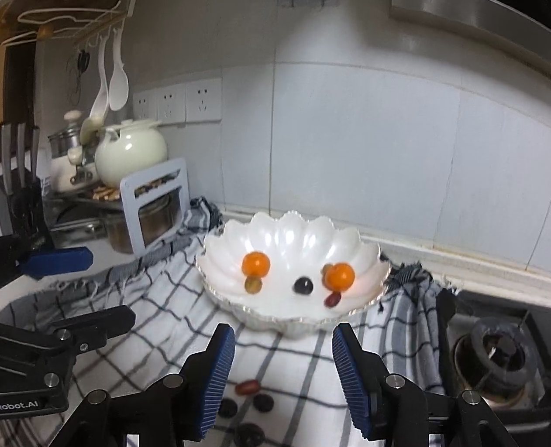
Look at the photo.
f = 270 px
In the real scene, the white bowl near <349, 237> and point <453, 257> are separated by 9in, point to point.
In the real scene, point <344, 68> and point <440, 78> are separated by 7in, point to point.
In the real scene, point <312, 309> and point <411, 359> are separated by 6in, point to point.
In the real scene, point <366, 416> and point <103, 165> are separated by 22in, point to point.
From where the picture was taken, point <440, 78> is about 14in away.
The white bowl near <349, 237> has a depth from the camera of 18in.
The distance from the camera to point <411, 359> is 11in.
